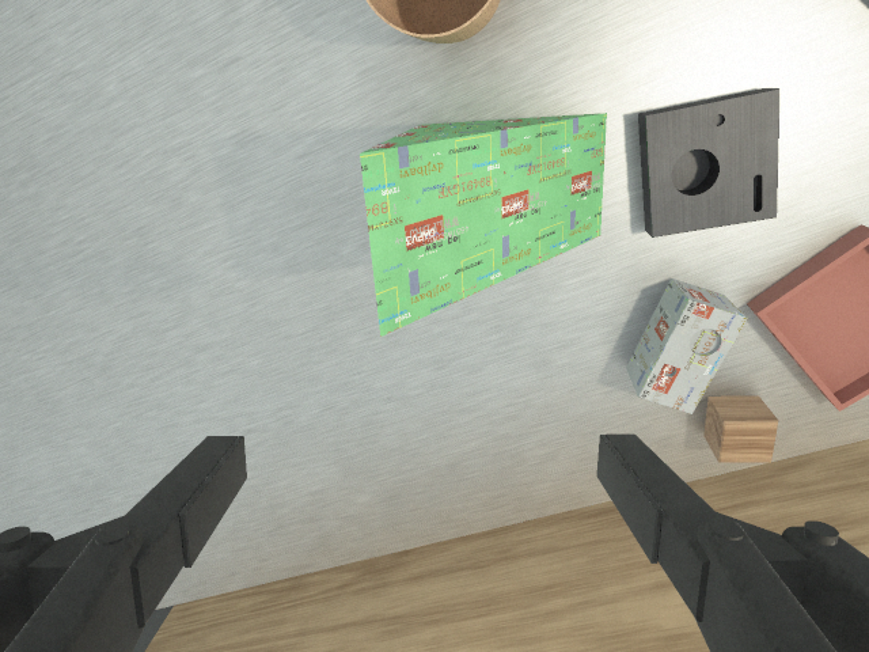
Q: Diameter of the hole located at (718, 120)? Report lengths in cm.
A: 0.7
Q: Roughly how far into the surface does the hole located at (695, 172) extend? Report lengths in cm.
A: 1.9
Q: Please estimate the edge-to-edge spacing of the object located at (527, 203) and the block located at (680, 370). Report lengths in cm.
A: 6.1
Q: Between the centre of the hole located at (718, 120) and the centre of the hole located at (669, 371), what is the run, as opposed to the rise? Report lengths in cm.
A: 16.1
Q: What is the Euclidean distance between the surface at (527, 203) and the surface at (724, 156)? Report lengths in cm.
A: 13.4
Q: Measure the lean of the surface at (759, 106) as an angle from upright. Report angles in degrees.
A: 90
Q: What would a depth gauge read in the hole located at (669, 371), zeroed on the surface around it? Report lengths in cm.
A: 0.4
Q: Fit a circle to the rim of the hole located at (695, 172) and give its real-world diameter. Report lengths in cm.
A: 2.9
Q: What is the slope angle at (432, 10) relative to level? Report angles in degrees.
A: 0
